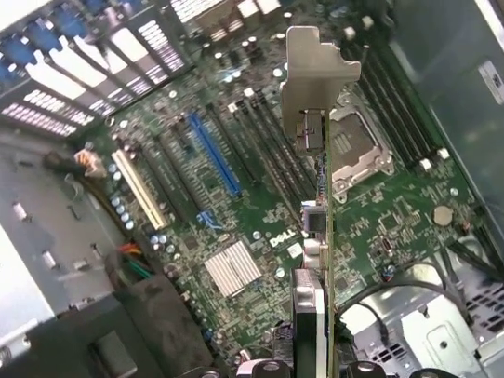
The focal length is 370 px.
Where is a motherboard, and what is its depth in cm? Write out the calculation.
Pixel: (208, 185)
Edge pixels: (134, 239), (413, 90)
Apparent size = √((413 - 134)² + (239 - 90)²) = 316 px
Actual size ≈ 31.7 cm
Depth = focal length × actual size / apparent size = 370 × 31.7 / 316 = 37.1 cm
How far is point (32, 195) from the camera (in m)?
0.271
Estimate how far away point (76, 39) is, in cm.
25.6
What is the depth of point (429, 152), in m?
0.365
